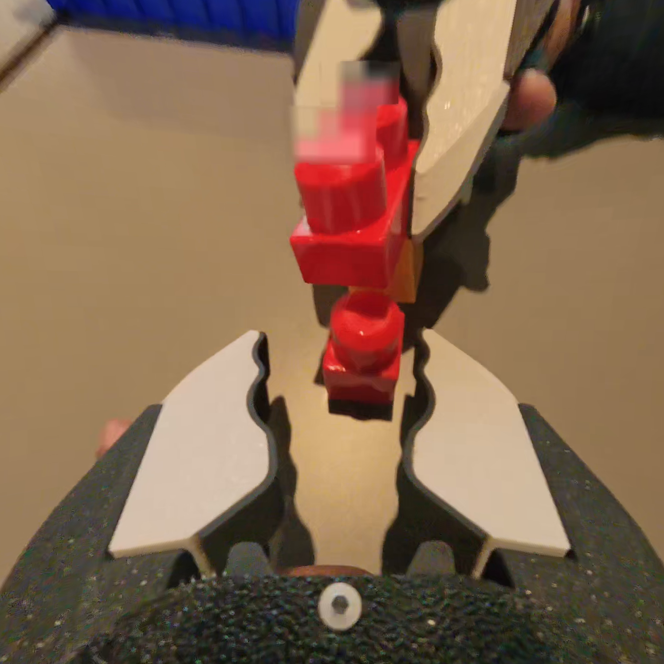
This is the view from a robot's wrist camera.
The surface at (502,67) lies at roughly 127 millimetres from the camera.
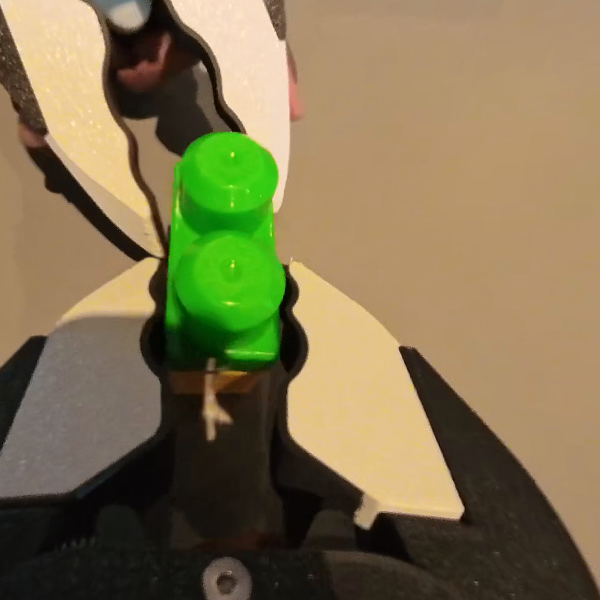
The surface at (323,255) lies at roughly 194 millimetres from the camera.
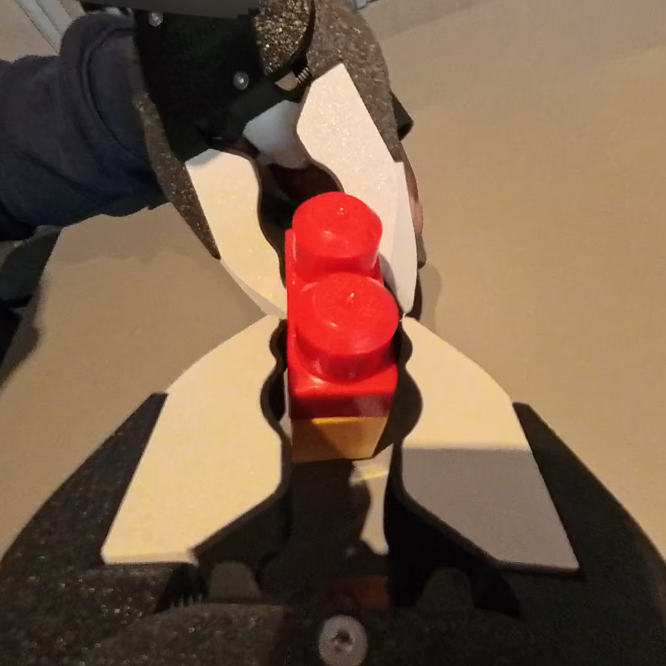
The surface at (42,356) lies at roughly 271 millimetres from the camera.
